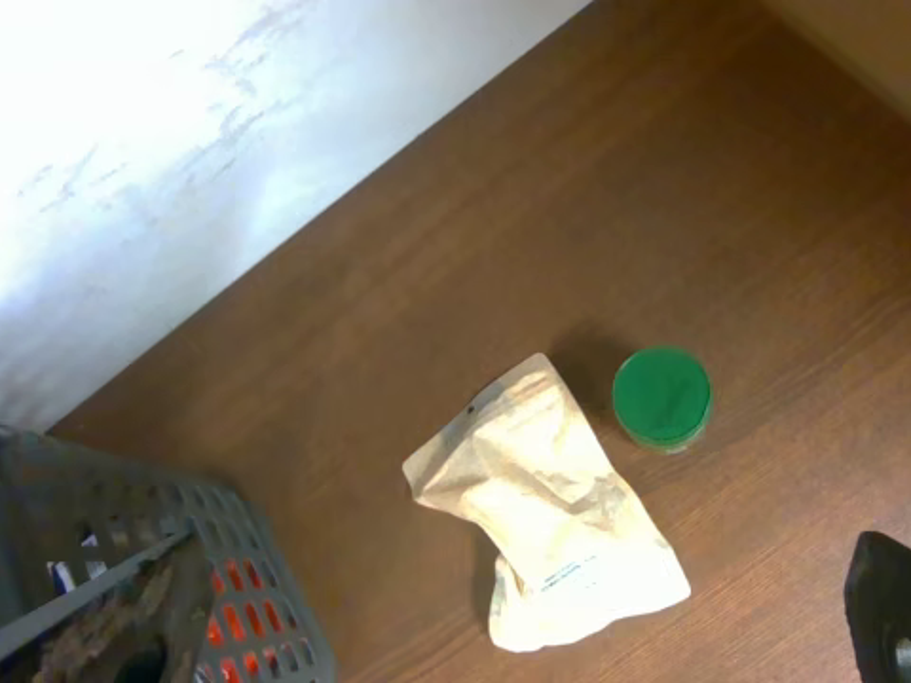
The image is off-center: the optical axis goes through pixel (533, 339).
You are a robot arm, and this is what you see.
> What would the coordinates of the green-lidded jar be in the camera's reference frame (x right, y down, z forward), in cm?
(8.7, 3.3, 41.6)
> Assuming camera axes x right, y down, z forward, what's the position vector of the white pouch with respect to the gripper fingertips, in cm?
(-1.7, 6.6, 37.5)
